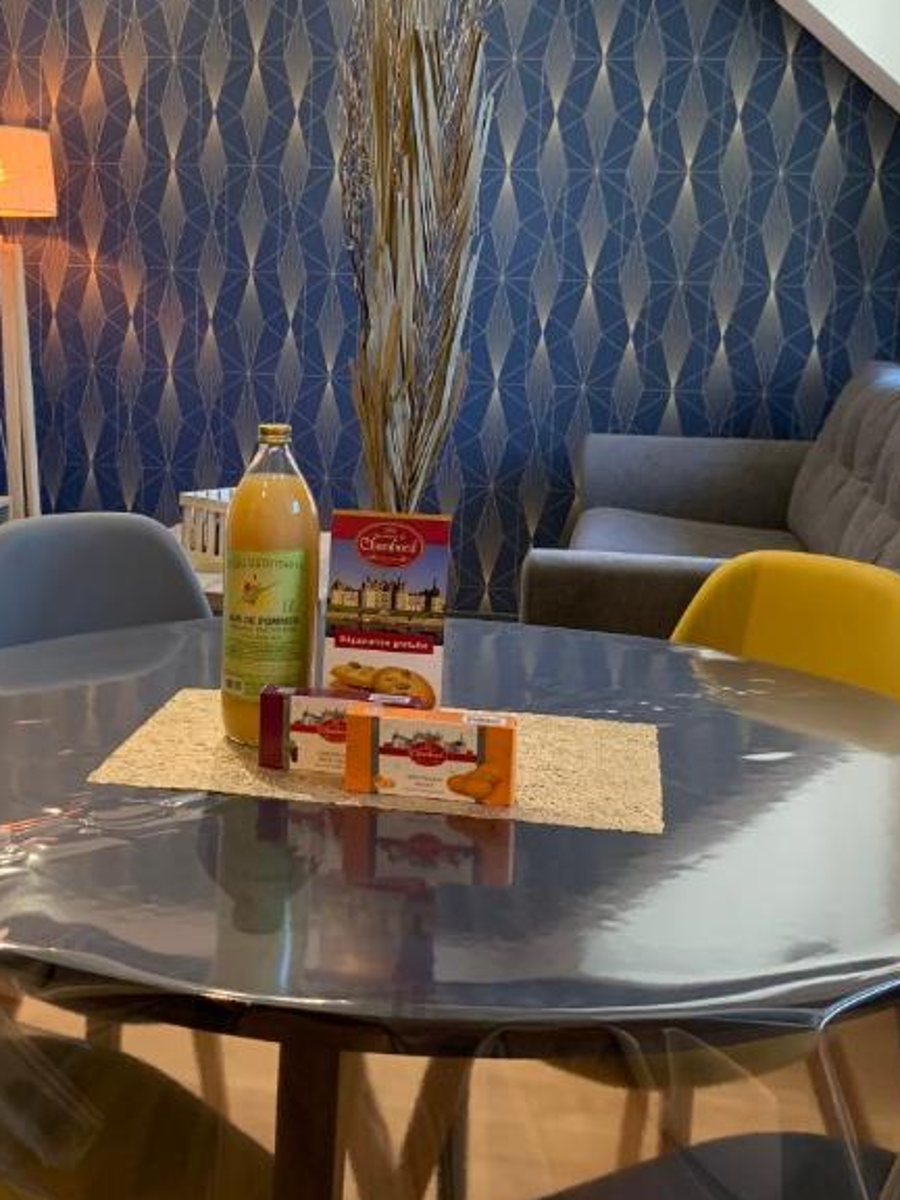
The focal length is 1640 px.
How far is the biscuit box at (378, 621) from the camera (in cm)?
150.2
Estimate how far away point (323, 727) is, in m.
1.468
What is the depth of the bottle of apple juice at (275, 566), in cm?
151.9
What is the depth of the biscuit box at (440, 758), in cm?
141.8
